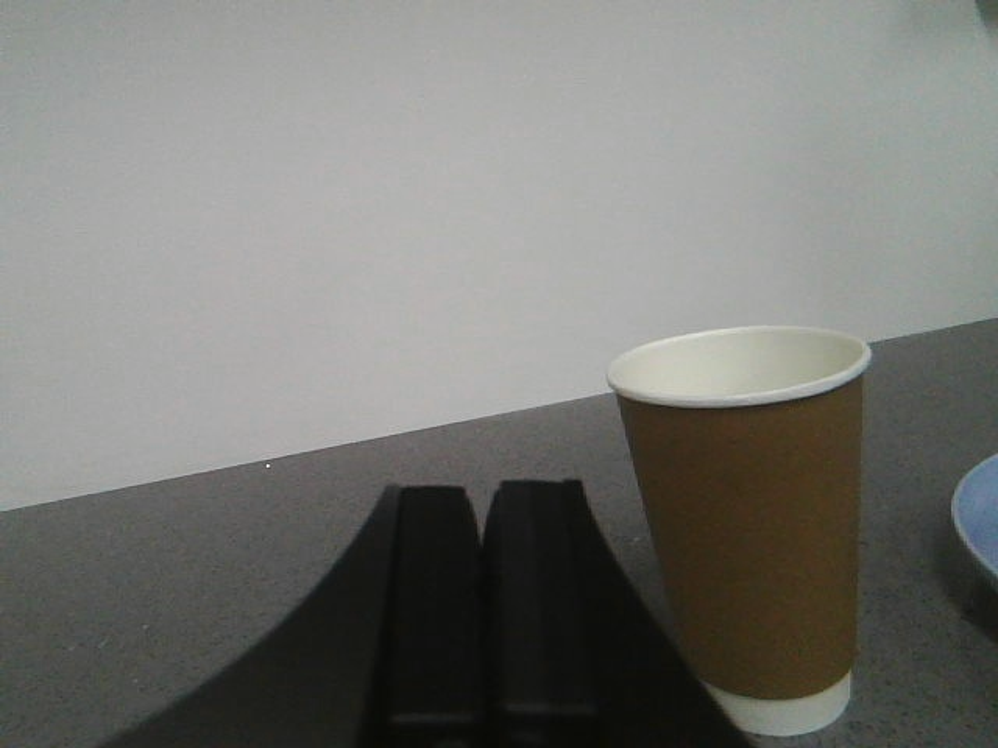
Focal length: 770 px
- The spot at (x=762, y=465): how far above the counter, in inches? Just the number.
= 4.2
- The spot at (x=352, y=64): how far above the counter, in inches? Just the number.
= 12.4
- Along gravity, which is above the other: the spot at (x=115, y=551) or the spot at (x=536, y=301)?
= spot at (x=536, y=301)
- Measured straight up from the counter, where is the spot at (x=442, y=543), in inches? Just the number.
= 6.6
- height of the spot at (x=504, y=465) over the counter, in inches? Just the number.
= 0.0
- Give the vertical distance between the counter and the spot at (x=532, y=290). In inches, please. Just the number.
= 4.0
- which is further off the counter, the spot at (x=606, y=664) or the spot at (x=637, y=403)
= spot at (x=606, y=664)
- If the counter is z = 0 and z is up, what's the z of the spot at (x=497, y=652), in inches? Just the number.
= 6.5
